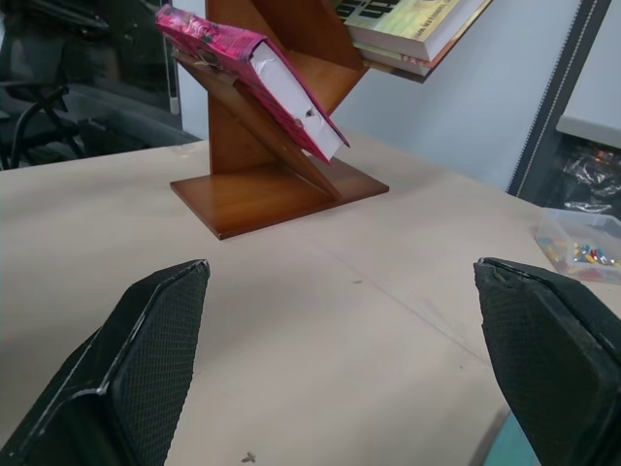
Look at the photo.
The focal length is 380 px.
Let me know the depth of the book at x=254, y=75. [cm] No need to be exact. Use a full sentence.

In this image, the depth of the book at x=254, y=75 is roughly 33 cm.

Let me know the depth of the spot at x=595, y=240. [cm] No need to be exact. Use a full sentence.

In this image, the depth of the spot at x=595, y=240 is roughly 48 cm.

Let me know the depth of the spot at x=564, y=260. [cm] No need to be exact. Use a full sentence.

In this image, the depth of the spot at x=564, y=260 is roughly 45 cm.

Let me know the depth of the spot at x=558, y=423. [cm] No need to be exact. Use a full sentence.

In this image, the depth of the spot at x=558, y=423 is roughly 7 cm.

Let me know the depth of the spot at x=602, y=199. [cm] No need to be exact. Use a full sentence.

In this image, the depth of the spot at x=602, y=199 is roughly 79 cm.

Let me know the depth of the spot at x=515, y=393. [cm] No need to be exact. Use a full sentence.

In this image, the depth of the spot at x=515, y=393 is roughly 8 cm.

